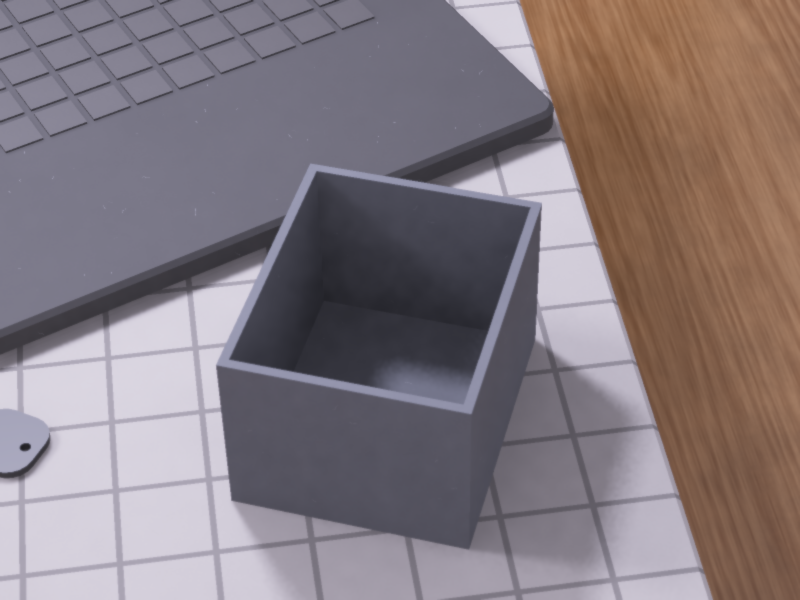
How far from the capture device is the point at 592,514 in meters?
0.66

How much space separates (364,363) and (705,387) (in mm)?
913

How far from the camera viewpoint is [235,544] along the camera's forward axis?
65.2 centimetres

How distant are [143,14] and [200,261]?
0.15 meters

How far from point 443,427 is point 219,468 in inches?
3.98

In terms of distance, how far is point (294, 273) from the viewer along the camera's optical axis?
681 millimetres

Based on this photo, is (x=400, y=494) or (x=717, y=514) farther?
(x=717, y=514)

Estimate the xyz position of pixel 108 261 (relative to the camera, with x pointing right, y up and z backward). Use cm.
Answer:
(-10.8, 1.4, -73.3)

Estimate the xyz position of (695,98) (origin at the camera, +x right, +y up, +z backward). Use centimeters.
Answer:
(27.5, 18.8, -184.4)

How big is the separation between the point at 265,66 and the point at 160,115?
5.1 cm

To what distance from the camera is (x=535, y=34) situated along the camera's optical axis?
75.50 inches

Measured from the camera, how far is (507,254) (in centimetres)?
68.8

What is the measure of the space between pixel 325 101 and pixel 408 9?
70 mm

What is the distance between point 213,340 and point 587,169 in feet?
3.57

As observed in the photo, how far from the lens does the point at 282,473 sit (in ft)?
2.12

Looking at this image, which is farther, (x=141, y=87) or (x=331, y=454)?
(x=141, y=87)

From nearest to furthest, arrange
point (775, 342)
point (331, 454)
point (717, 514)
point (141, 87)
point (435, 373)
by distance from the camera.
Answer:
point (331, 454) → point (435, 373) → point (141, 87) → point (717, 514) → point (775, 342)

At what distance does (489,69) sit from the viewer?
81.2 centimetres

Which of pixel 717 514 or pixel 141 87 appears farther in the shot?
pixel 717 514

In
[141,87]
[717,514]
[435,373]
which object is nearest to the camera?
[435,373]

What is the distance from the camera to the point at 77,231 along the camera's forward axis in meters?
0.74

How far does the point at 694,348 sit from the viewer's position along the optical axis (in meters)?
1.61

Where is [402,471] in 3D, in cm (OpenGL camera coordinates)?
(0.1, -5.5, -63.1)
